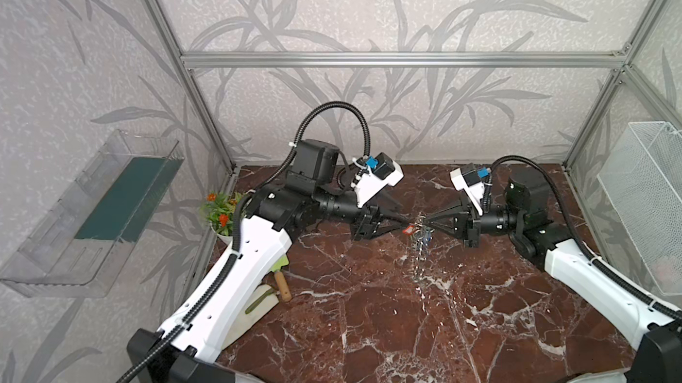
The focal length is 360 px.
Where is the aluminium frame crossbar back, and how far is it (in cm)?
(584, 59), 97.7 cm
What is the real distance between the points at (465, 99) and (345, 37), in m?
0.406
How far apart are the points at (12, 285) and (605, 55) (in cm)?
134.7
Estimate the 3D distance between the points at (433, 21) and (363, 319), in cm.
77.9
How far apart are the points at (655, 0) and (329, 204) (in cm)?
92.2
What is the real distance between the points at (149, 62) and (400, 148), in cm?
74.7
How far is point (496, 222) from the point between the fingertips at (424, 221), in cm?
13.6
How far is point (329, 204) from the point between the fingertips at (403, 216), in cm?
15.1
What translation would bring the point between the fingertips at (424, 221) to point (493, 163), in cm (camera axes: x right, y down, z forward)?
12.6, -11.1, -3.4
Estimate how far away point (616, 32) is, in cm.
93.8
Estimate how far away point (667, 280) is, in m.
0.742
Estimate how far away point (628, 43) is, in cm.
94.3
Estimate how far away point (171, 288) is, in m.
0.954
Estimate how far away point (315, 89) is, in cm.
106.0
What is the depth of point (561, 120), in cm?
116.5
